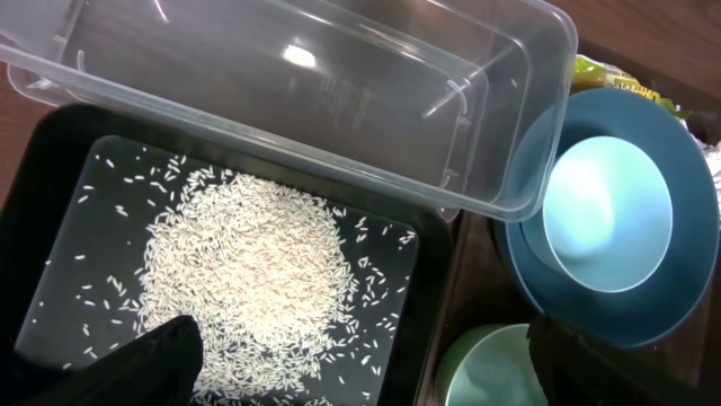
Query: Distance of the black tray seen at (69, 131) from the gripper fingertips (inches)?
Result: 9.7 in.
